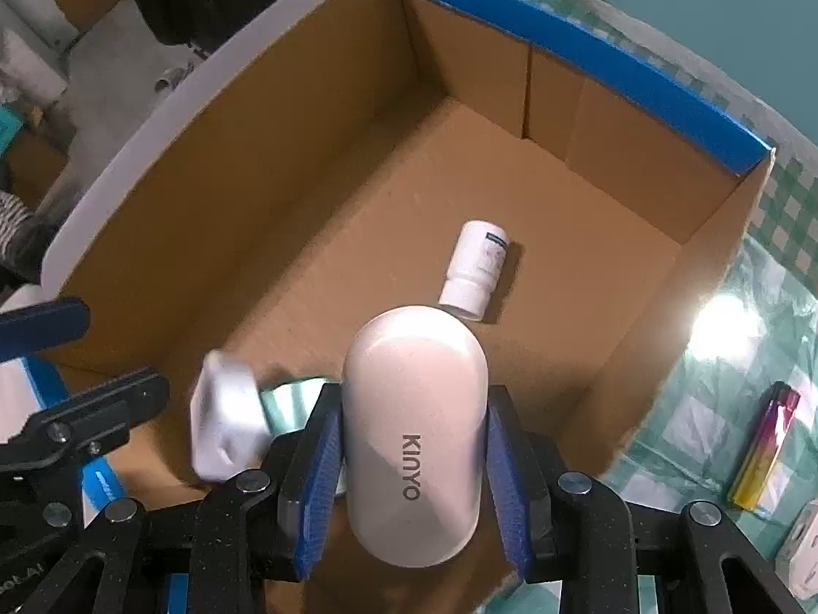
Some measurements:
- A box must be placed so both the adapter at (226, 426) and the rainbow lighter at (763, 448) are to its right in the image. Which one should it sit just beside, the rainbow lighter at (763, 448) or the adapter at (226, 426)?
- The adapter
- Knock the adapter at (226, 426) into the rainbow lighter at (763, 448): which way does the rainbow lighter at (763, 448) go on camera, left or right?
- Right
